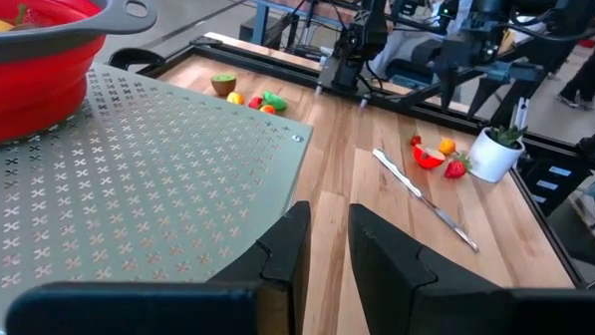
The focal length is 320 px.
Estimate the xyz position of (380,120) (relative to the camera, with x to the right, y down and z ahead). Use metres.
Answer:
(0.180, -0.103, 0.700)

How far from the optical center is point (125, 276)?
0.504 feet

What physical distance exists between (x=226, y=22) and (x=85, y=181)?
4.084m

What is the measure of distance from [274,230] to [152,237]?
0.389 feet

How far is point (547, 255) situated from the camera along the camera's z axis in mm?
465

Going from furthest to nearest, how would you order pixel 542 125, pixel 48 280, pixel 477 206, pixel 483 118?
1. pixel 542 125
2. pixel 483 118
3. pixel 477 206
4. pixel 48 280

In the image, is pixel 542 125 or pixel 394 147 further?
pixel 542 125

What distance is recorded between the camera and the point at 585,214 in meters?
2.323

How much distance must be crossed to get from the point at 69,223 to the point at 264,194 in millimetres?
111

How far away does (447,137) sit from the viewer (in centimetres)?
71.0

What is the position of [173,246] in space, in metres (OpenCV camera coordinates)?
(-0.066, 0.043, 0.173)

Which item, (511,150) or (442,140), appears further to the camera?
(442,140)

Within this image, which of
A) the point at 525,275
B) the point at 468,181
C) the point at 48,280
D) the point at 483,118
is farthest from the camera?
the point at 483,118

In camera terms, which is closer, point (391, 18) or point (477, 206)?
point (477, 206)

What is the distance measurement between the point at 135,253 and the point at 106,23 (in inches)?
5.25

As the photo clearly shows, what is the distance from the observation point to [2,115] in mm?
181

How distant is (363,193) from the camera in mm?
487

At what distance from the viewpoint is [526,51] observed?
62.8cm

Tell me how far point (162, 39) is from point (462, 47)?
317.9 cm

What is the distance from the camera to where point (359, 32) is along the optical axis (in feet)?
2.158

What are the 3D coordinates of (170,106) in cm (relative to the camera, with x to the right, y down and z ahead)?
(-11.1, -5.4, 28.1)

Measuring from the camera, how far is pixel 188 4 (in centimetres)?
406.3

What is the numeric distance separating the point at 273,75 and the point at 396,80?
4.619ft
